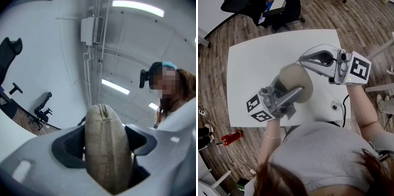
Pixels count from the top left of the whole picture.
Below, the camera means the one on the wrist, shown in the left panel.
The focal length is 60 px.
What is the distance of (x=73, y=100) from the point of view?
3.021m

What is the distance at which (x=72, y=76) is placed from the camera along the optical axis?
2.297 metres

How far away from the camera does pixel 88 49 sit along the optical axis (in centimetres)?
163.3

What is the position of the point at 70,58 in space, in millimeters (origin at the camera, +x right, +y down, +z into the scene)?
(-1028, -1424, 1819)

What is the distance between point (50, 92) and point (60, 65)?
0.963m

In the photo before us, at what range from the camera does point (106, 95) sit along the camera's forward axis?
154.51 inches

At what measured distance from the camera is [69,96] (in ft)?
8.655

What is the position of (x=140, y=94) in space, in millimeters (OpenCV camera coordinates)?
(2106, -159, 2441)

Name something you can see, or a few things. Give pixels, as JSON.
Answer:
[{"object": "case", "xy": [107, 153]}]

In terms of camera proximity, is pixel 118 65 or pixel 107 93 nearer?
pixel 118 65

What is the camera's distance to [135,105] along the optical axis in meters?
3.077

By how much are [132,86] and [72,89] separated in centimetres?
287.3

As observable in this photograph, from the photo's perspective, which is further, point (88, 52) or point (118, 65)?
point (118, 65)

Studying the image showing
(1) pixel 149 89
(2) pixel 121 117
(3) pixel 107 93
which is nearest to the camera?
(1) pixel 149 89

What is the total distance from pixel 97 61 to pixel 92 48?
2.205ft

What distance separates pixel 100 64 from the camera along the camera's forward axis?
2.475 m

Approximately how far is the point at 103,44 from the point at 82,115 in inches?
189.20

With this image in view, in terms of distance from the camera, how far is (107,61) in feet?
7.401
